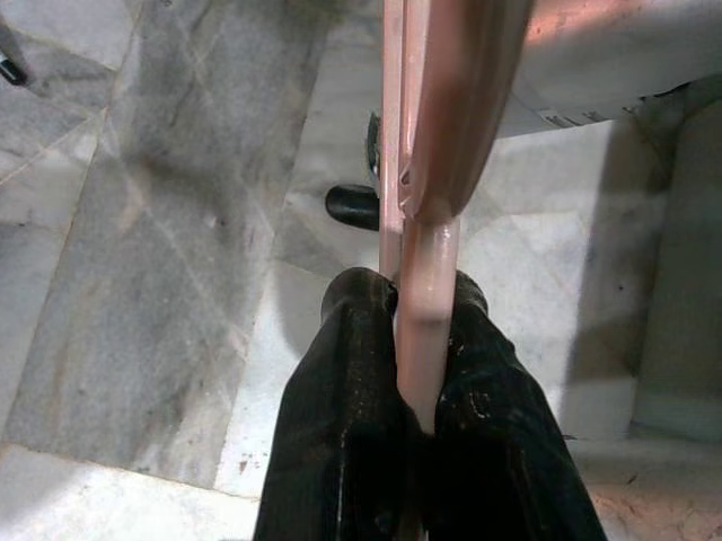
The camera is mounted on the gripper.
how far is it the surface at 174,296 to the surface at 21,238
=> Around 238 mm.
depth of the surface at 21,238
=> Around 663 mm.
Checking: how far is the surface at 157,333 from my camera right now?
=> Around 666 mm.
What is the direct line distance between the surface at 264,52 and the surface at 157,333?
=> Around 477 mm.
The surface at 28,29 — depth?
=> Around 699 mm.
